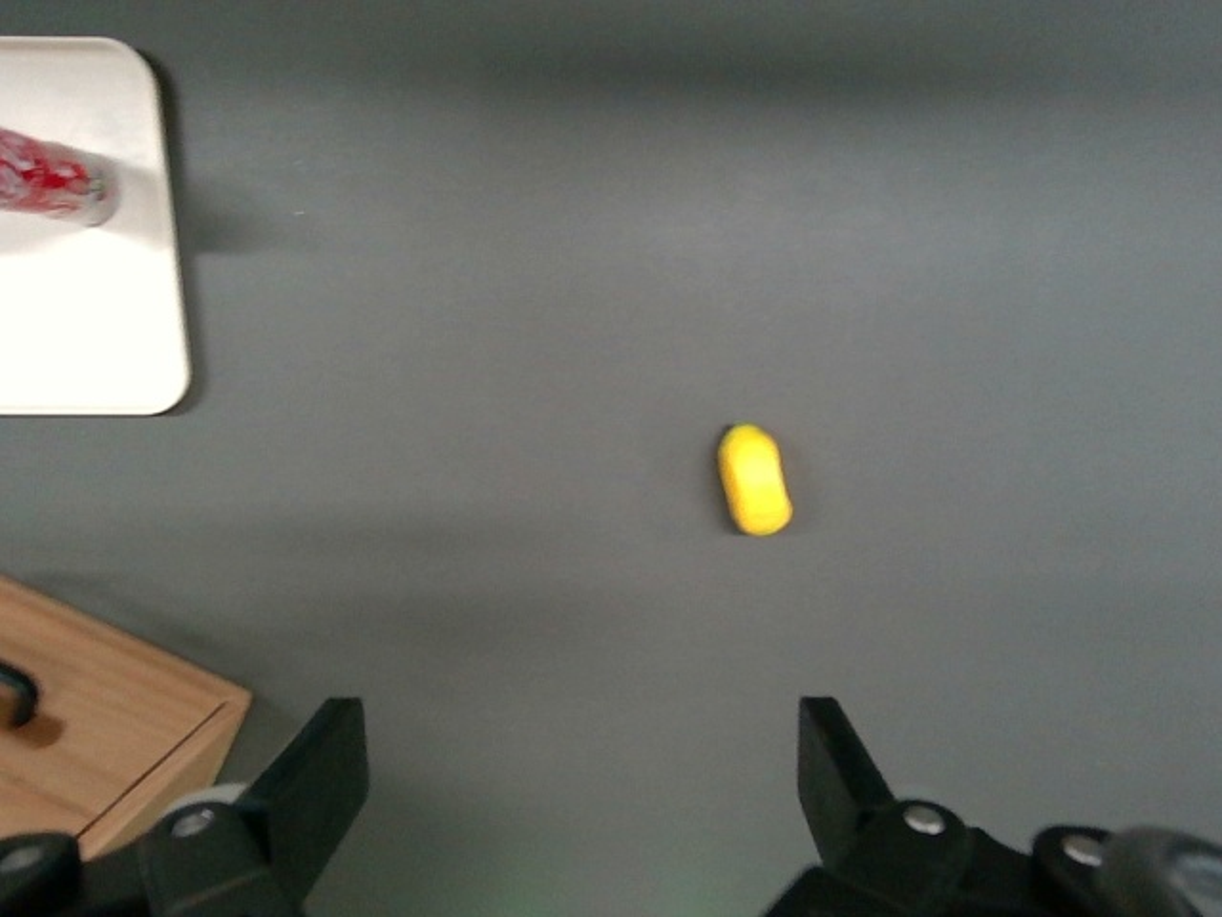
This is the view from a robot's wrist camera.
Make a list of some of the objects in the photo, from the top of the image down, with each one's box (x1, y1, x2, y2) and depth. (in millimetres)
1. white tray: [0, 38, 189, 415]; 559 mm
2. red soda can: [0, 128, 116, 225]; 474 mm
3. yellow foam object: [718, 424, 792, 537]; 536 mm
4. wooden drawer box: [0, 577, 250, 858]; 522 mm

